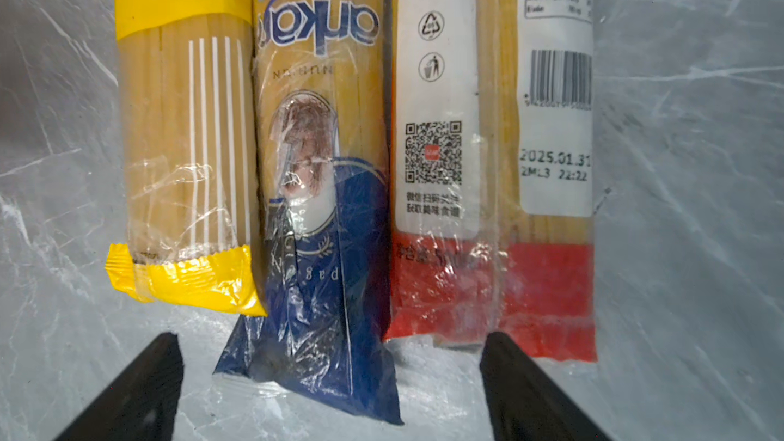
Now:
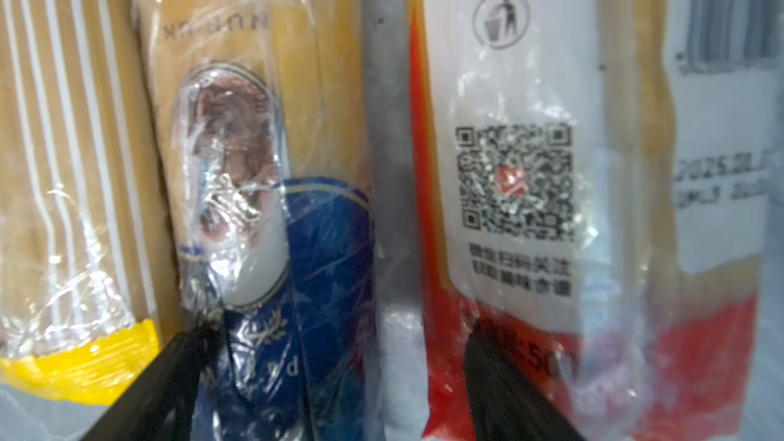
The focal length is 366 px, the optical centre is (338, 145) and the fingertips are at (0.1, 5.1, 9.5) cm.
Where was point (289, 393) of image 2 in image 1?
[332, 291]
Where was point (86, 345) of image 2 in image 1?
[207, 257]
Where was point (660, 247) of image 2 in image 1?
[510, 194]
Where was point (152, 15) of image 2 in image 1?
[266, 66]
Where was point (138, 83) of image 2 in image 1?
[250, 105]
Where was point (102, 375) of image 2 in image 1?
[214, 280]
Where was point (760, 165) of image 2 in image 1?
[579, 163]
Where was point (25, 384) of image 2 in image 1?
[162, 287]
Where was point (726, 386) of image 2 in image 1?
[572, 300]
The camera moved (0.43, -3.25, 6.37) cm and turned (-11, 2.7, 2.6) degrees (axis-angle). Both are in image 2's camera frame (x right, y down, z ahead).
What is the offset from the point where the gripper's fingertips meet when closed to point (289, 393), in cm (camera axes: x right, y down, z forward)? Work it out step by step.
Match in image 1: (332, 291)
Lens distortion: small
Corrected for the turn = (332, 291) rotated by (11, -2.7, -2.6) degrees = (320, 215)
Parallax in y = 215 − 393 = -178 px
Pixels from centre = 215 − 145 = 70 px
Depth = (focal length × move down − pixels from centre × move ahead) / parallax = (366 × (-3.25) − 70 × 6.37) / (-178) = (-1189.5 − 445.9) / (-178) = -1635.4 / (-178) = 9.2 cm
Right of the camera ≈ -1.2 cm
Down from the camera ≈ 5.8 cm
Offset = (right, down, depth) − fingertips = (-1.2, 5.8, 9.2) − (0.1, 5.1, 9.5) = (-1.3, 0.7, -0.3) cm
Between the fingers? yes
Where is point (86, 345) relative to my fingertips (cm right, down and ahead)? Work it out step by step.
Match in image 1: (207, 257)
Lens distortion: small
Corrected for the turn = (207, 257) rotated by (11, -2.7, -2.6) degrees = (197, 191)
Parallax in y = 191 − 345 = -154 px
Pixels from centre = 191 − 145 = 46 px
Depth = (focal length × move down − pixels from centre × move ahead) / parallax = (366 × (-3.25) − 46 × 6.37) / (-154) = (-1189.5 − 293.02) / (-154) = -1482.52 / (-154) = 9.6 cm
Right of the camera ≈ -6.6 cm
Down from the camera ≈ 4.9 cm
Offset = (right, down, depth) − fingertips = (-6.6, 4.9, 9.6) − (0.1, 5.1, 9.5) = (-6.7, -0.2, 0.1) cm
Between the fingers? no
